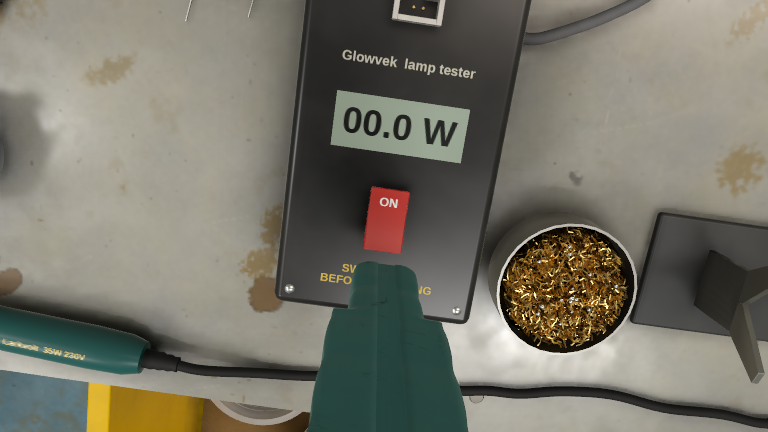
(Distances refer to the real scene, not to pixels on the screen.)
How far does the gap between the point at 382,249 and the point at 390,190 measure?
0.080ft

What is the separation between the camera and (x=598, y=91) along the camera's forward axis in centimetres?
27.3

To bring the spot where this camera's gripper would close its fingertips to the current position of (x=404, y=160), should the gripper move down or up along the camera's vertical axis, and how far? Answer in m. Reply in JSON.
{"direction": "up", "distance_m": 0.051}

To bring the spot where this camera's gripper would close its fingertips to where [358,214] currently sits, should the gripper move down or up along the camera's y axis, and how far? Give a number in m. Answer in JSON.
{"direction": "up", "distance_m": 0.029}

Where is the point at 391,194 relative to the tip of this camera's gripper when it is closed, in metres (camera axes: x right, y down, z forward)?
(0.004, -0.037, 0.031)

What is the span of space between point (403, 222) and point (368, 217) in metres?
0.015

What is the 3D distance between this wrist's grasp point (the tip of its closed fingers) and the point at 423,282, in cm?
4.9

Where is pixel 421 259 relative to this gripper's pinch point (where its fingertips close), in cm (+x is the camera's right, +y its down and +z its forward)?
(1.7, -1.0, 4.3)

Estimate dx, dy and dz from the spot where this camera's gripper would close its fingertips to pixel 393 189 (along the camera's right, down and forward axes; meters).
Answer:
(0.005, -0.039, 0.031)

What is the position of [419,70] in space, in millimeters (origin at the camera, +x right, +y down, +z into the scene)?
(14, -58, 230)

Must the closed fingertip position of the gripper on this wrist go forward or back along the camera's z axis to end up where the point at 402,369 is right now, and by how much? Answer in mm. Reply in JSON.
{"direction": "back", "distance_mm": 75}

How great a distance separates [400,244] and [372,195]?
0.023 metres

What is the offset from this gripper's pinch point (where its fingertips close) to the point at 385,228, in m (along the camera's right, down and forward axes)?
(0.002, -0.023, 0.033)

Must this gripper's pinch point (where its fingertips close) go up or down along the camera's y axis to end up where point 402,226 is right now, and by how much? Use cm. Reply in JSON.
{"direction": "up", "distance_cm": 2.4}

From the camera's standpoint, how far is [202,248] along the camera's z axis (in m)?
0.291

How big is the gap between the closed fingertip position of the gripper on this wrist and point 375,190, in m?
0.049

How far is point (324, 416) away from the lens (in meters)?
0.109

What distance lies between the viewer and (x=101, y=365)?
11.15 inches

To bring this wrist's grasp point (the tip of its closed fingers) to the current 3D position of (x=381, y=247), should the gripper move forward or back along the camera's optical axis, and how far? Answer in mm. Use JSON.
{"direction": "forward", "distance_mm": 32}

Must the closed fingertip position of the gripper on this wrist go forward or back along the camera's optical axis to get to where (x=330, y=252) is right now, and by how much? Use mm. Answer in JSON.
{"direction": "forward", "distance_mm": 42}
